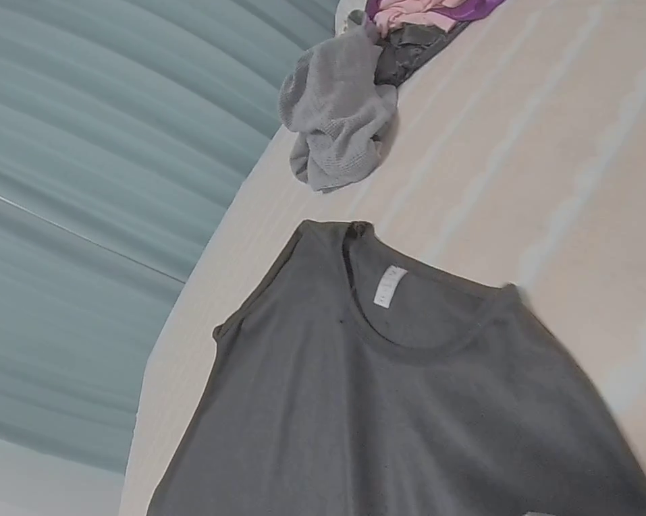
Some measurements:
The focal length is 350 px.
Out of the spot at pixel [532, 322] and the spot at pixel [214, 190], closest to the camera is the spot at pixel [532, 322].
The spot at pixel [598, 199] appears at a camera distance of 0.153 m.
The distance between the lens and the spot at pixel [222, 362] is 0.433 m.
